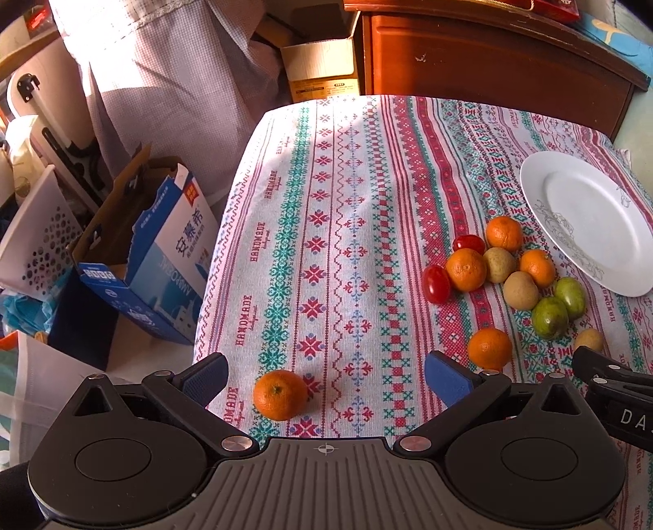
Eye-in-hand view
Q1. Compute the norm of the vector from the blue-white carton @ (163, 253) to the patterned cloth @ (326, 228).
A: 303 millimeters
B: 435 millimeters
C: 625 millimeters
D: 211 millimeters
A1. A

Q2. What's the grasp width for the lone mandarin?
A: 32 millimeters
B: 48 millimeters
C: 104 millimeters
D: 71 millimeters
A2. A

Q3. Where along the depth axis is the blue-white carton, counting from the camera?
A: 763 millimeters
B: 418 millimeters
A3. B

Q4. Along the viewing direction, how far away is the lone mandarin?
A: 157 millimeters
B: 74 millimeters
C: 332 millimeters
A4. A

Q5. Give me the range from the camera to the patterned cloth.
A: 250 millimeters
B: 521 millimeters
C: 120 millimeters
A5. A

